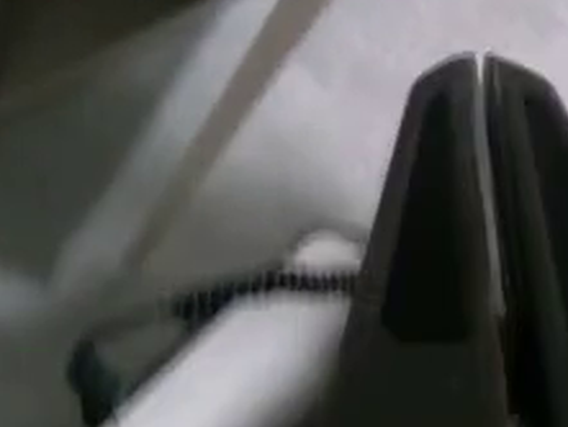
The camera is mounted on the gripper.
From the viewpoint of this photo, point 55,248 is 823 mm away.
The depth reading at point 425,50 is 1065 mm.
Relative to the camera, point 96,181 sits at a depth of 854 mm.
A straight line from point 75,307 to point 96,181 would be 123 mm long.
